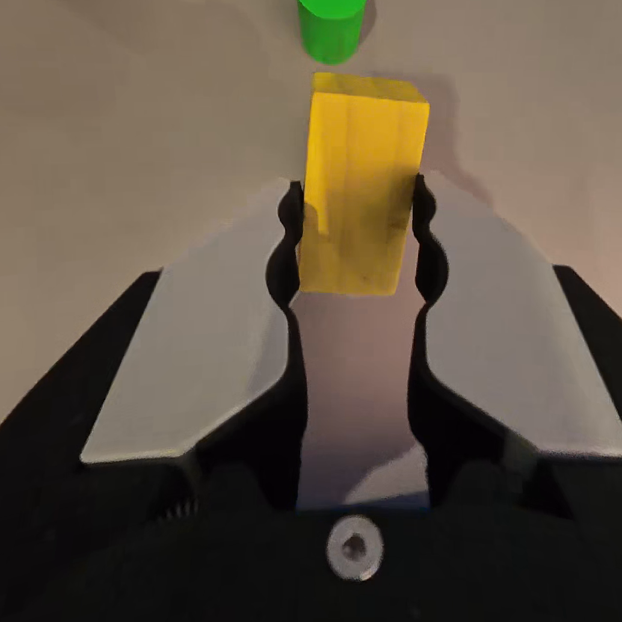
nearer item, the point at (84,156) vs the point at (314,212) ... the point at (314,212)
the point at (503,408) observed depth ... 7.0 centimeters
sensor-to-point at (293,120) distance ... 24.5 centimeters
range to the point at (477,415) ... 7.0 centimeters
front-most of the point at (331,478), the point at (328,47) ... the point at (328,47)
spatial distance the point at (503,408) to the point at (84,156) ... 25.2 centimeters
